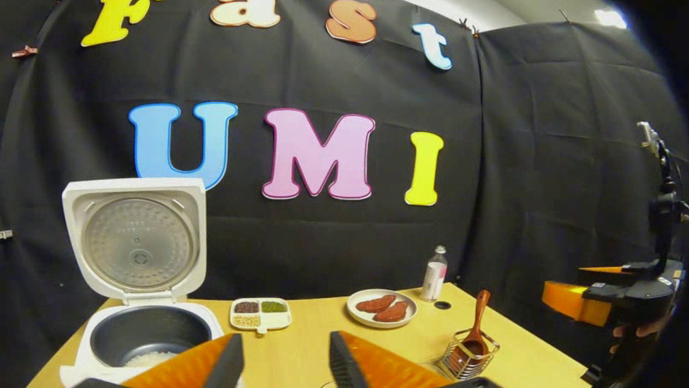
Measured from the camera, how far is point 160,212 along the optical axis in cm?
35.8

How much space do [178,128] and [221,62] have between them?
0.272 metres

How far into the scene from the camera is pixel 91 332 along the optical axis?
22.8 cm

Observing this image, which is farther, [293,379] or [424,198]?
[424,198]

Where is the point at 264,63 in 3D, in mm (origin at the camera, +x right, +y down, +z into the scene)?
(-224, -465, 737)

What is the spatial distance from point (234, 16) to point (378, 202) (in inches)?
34.09

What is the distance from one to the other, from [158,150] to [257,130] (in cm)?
29.8

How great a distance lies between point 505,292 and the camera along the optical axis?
1.010 m

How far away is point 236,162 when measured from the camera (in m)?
0.732

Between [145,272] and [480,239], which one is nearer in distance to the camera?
[145,272]

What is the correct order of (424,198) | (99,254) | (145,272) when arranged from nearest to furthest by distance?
(99,254), (145,272), (424,198)

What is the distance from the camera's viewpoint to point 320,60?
79.6cm

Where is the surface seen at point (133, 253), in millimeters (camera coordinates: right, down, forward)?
(-342, 111, 343)

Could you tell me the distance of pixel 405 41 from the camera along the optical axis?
918 millimetres

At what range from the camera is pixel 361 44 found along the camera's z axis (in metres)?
0.853

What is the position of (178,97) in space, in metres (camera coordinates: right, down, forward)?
(-0.464, -0.337, 0.648)

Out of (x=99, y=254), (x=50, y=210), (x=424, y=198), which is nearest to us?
(x=99, y=254)

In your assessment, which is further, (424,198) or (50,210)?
(424,198)

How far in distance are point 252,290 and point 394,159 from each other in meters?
0.669

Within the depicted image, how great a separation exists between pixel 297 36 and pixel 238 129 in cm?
42.0

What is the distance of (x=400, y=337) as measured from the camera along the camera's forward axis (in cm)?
55.7

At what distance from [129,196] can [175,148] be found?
39.8 centimetres

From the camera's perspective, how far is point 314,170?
824 millimetres
